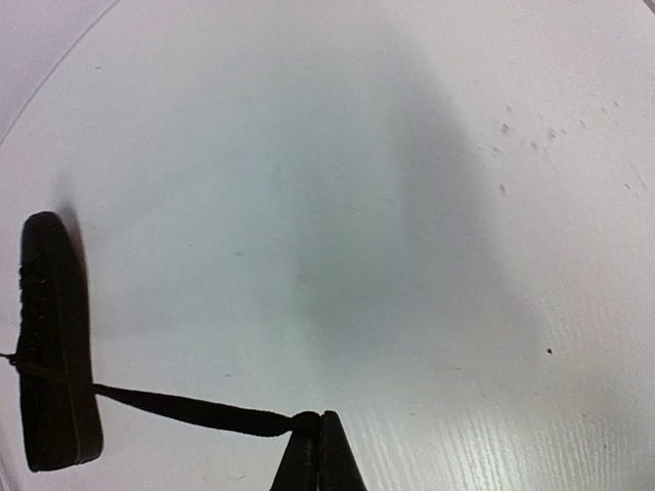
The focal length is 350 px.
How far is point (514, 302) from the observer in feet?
0.497

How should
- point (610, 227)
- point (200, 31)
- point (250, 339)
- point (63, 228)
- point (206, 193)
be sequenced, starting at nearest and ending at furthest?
point (610, 227), point (250, 339), point (206, 193), point (200, 31), point (63, 228)

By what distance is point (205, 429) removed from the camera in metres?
0.208

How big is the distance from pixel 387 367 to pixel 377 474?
0.064 meters

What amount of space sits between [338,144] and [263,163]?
0.158 ft

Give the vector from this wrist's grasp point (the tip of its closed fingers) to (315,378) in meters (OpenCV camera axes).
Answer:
(-0.005, 0.022, 0.091)

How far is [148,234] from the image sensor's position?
0.242 m

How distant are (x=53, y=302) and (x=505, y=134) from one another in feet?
1.176

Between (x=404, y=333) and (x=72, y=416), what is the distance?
0.286 m

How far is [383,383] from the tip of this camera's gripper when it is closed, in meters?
0.085

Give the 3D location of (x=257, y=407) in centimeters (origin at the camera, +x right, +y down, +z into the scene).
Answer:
(-3.8, 9.8, 19.6)

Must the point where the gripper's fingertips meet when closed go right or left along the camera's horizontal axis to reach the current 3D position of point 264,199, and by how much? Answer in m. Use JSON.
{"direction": "left", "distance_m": 0.035}

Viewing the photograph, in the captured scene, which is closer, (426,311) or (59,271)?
(426,311)

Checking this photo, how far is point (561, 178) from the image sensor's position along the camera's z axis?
0.147 metres

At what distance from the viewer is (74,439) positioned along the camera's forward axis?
0.226 metres

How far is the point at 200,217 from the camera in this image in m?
0.224

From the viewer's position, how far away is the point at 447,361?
0.160 metres

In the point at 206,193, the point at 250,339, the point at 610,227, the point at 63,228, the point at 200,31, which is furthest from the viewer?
the point at 63,228

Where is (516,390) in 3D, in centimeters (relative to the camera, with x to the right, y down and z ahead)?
(9.7, 7.1, 14.6)

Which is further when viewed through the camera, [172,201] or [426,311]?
[172,201]

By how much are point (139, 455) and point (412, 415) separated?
226 millimetres

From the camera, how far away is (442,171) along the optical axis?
6.72 inches

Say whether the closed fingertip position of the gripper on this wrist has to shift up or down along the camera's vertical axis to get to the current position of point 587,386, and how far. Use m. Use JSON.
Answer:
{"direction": "down", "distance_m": 0.019}

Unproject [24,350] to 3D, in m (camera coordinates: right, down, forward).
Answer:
(-0.275, 0.096, 0.237)

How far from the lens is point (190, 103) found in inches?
9.49

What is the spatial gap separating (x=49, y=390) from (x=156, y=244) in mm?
173
